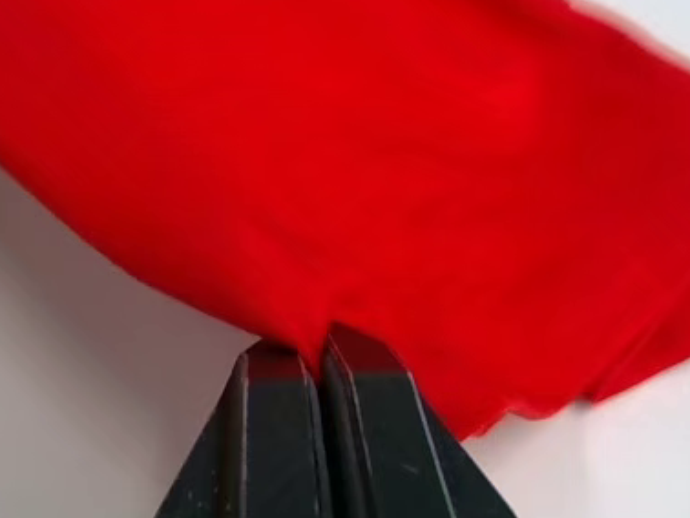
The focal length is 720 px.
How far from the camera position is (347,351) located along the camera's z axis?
0.079 meters

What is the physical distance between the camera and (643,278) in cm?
15.4

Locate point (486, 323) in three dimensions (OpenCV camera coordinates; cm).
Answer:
(2.5, 1.2, 13.4)

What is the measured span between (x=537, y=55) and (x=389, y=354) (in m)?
0.142

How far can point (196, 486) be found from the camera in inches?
2.49

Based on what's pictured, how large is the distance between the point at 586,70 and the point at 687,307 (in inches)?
2.82

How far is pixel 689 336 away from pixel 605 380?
27mm

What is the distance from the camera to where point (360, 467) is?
0.064 meters

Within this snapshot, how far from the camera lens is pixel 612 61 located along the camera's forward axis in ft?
0.659

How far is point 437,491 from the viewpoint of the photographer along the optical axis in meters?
0.063

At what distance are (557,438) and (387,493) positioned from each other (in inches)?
3.27

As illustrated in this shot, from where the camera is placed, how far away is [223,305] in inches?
3.69

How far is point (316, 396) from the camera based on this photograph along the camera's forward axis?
7.3cm

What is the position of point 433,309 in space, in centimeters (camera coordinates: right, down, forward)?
(1.5, 0.9, 12.9)

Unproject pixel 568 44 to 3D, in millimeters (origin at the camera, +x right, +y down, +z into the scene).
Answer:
(60, -58, 201)

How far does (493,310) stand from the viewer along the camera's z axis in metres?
0.136
